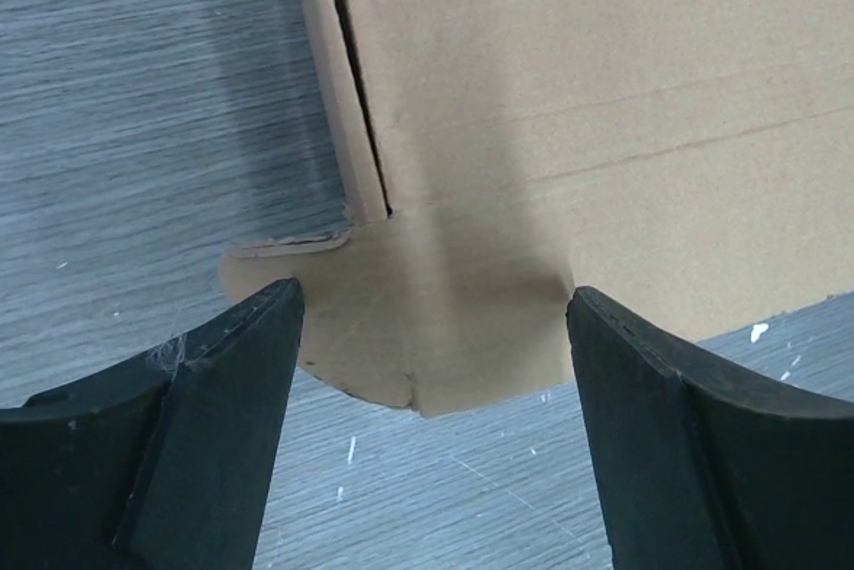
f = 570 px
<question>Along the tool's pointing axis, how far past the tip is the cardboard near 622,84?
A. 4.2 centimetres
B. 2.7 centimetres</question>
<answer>A</answer>
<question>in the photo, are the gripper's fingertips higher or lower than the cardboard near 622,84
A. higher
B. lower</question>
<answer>B</answer>
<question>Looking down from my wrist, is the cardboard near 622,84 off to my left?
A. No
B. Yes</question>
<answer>A</answer>
